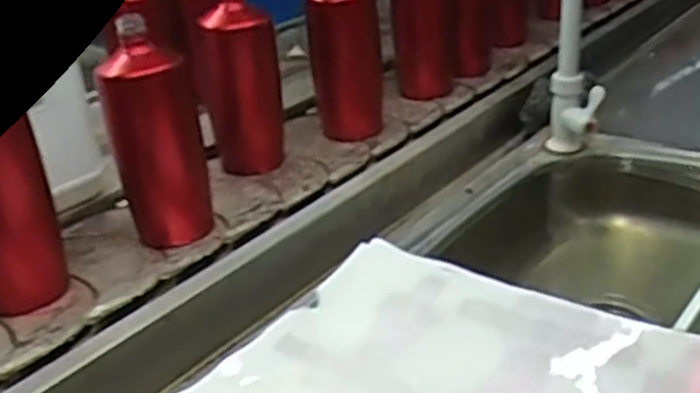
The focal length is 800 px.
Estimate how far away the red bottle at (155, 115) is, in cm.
74.8
